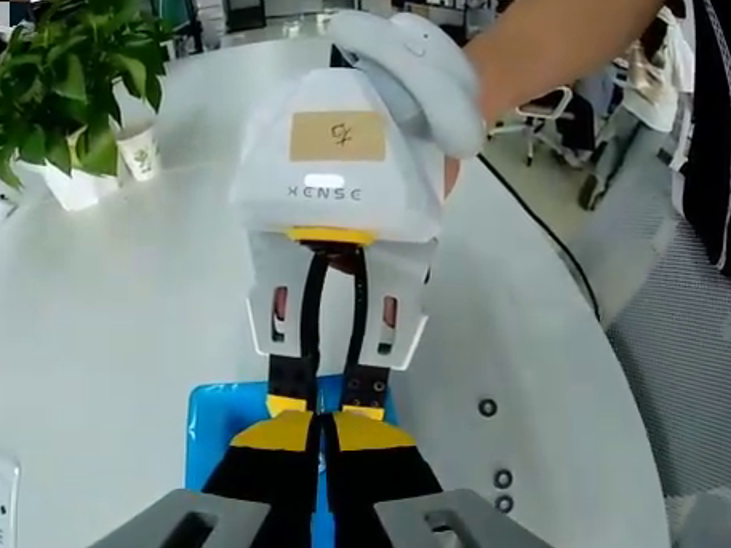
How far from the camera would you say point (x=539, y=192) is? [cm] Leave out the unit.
175.7

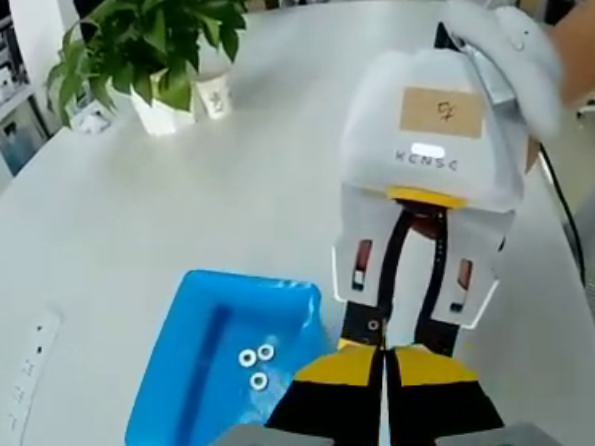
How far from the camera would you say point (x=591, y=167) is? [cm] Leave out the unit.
126.7

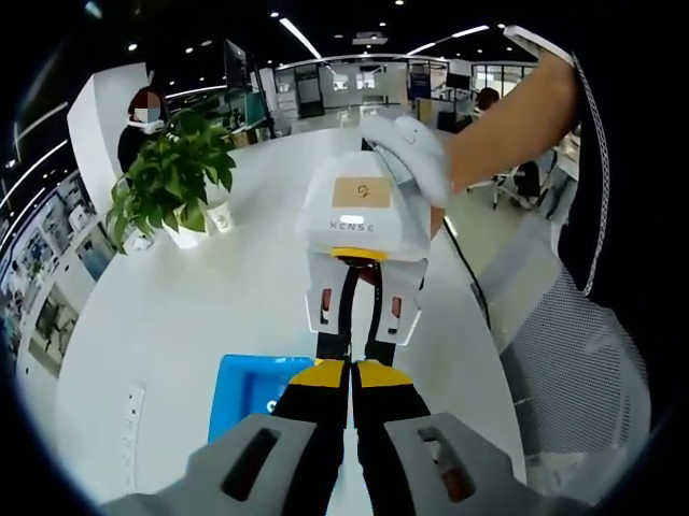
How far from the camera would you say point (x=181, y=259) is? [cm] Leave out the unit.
47.6

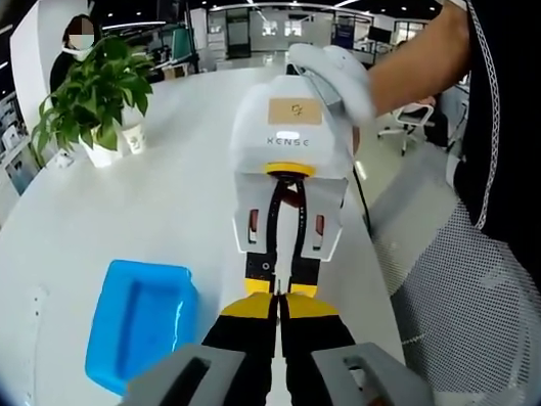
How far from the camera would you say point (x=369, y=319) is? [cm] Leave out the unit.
21.5

